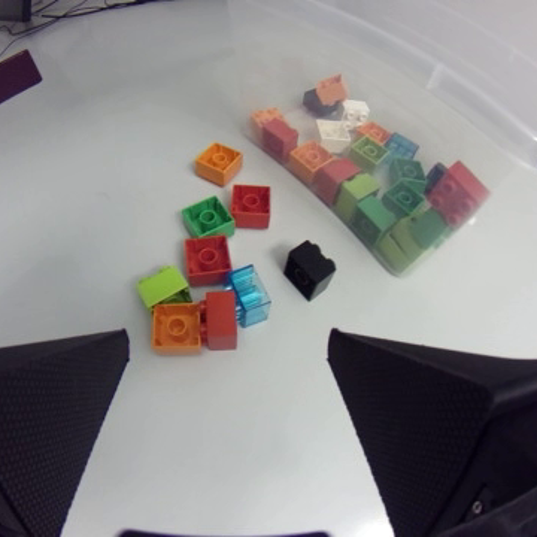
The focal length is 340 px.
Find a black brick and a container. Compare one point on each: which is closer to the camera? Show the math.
Black brick: pixel (309, 266), depth ≈ 23.2 cm
Container: pixel (495, 93), depth ≈ 21.0 cm
Comparison: 21.0 < 23.2
Closer to the camera: container
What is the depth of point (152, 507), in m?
0.170
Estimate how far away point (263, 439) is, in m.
0.198
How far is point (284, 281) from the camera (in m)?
0.261
